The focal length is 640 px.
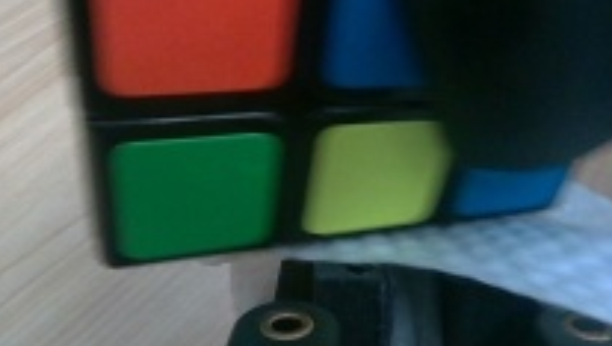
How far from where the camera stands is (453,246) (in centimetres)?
9.0

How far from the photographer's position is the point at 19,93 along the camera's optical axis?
0.220 m

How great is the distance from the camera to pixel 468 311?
88 millimetres

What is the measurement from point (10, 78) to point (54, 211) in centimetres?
5.9

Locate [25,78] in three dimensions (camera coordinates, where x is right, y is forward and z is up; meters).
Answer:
(-0.096, 0.225, 0.032)

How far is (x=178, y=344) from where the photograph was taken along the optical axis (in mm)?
172

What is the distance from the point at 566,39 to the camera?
39 mm

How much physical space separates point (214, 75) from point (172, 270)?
0.145m

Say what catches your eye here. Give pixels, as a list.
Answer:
- white wipe (601,273)

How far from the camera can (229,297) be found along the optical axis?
0.594 feet

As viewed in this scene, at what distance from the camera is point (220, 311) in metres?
0.178

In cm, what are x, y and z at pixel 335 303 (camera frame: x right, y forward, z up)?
(0.4, 9.1, -1.9)

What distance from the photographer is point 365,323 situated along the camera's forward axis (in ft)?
0.296

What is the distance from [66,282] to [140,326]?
25 millimetres
